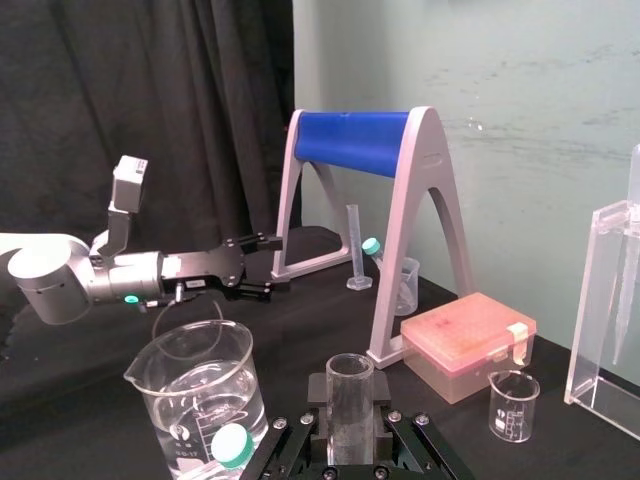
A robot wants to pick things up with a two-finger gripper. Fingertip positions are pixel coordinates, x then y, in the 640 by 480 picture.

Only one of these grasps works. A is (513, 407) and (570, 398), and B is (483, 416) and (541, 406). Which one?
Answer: B

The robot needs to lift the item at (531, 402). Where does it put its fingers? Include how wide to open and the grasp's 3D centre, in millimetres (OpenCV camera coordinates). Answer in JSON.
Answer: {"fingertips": [[474, 401], [550, 420]], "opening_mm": 62, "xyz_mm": [166, 146, 346]}

